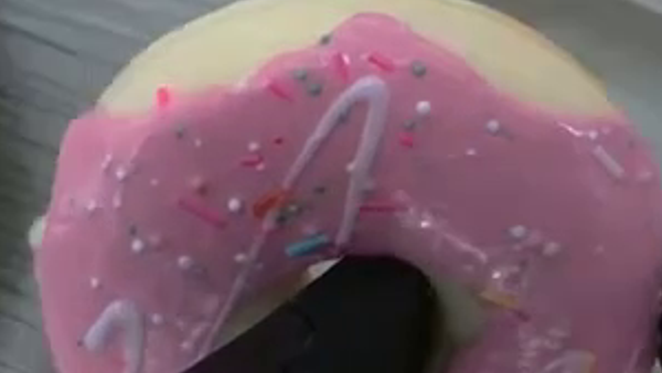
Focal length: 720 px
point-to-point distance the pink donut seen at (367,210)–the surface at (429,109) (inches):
0.5
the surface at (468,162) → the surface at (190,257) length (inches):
1.3
